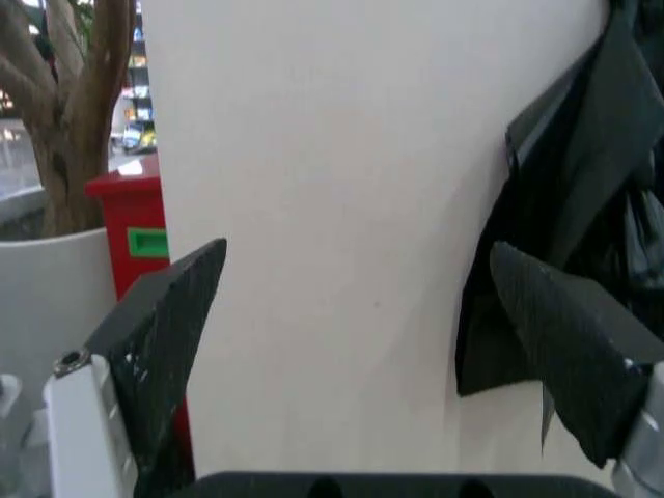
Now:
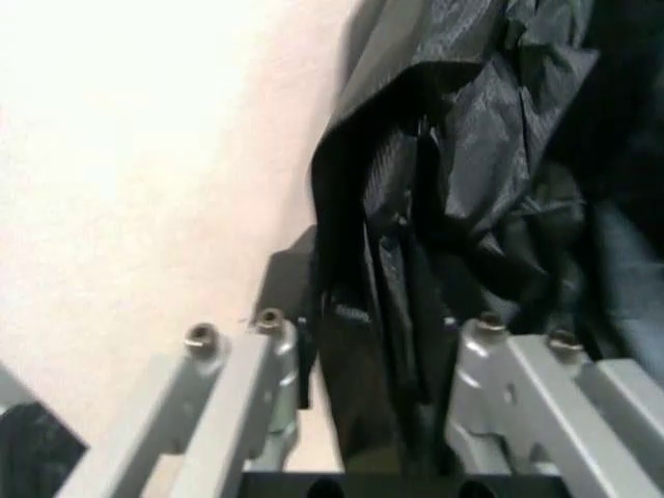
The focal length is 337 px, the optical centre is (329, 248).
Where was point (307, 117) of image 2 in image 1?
[466, 170]
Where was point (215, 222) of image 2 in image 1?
[395, 220]
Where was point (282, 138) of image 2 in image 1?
[450, 178]
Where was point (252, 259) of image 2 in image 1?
[407, 251]
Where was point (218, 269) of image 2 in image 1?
[384, 254]
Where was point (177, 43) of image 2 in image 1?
[417, 116]
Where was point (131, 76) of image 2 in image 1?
[387, 124]
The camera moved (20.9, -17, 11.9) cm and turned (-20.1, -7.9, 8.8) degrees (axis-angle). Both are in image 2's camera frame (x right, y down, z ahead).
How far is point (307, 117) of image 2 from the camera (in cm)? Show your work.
Match in image 1: (466, 170)
Lens distortion: small, but non-square pixels can throw off triangulation
Depth ≈ 21.2 cm
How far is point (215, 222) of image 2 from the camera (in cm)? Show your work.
Match in image 1: (395, 220)
Lens distortion: small
With the camera's turn undone = (395, 220) rotated by (20.1, 7.9, -8.8) degrees = (439, 73)
Shift in x = 439 − 215 = 224 px
Pixels from centre = 439 − 329 = 110 px
Depth = (focal length × move right − pixels from centre × move ahead) ÷ shift = (337 × 20.9 − 110 × 11.9) ÷ 224 = (7043.3 − 1309) ÷ 224 = 5734.3 ÷ 224 = 25.6 cm
